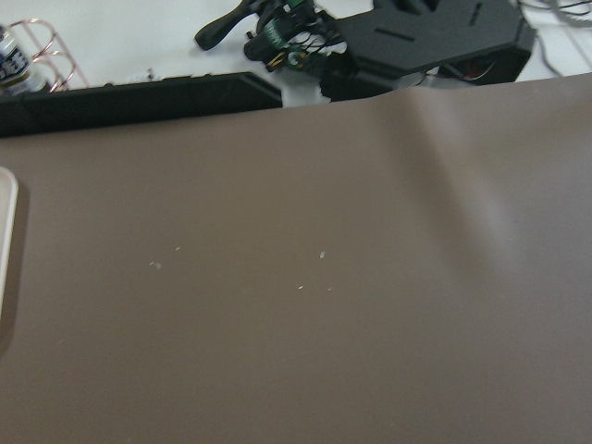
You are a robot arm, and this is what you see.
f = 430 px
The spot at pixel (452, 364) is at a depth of 390 mm.
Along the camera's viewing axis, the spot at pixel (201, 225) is 470 mm out.
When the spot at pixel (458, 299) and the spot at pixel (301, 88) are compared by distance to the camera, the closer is the spot at pixel (458, 299).
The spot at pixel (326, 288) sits 430 mm from the camera.
